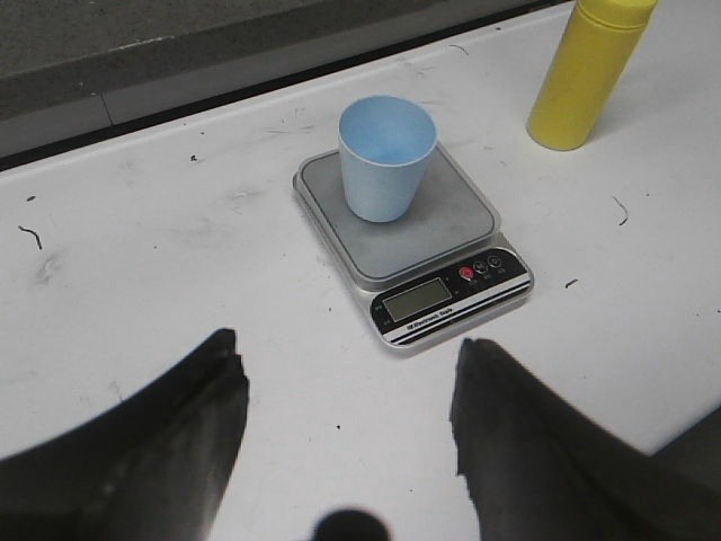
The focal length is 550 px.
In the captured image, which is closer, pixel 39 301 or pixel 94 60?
pixel 39 301

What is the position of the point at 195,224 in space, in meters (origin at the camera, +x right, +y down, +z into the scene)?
(-0.149, -0.018, 0.497)

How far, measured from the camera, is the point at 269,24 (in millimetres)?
537

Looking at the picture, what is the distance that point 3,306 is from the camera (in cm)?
43.8

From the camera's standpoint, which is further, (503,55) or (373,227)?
(503,55)

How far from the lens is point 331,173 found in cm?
49.1

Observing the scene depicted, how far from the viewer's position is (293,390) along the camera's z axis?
0.412 meters

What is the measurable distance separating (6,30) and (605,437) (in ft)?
1.892

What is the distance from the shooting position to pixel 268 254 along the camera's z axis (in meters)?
0.483

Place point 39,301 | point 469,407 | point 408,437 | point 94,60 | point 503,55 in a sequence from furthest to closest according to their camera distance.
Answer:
1. point 503,55
2. point 94,60
3. point 39,301
4. point 408,437
5. point 469,407

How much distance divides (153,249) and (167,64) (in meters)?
0.176

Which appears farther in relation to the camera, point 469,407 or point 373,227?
point 373,227

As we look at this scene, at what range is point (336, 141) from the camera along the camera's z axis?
0.571 meters

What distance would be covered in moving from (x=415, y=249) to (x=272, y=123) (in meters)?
0.230

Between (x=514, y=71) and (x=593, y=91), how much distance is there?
159 mm

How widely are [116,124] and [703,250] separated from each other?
23.16 inches

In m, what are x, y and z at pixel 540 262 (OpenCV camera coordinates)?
(0.161, 0.015, 0.497)

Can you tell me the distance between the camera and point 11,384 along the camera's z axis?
402 millimetres

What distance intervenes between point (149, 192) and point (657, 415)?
465 mm

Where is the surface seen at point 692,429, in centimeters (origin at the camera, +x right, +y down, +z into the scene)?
(24.6, 13.7, 41.4)

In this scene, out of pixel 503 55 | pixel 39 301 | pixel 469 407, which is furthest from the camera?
pixel 503 55

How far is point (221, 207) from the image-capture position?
0.510 metres

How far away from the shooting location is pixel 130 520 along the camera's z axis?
69 millimetres
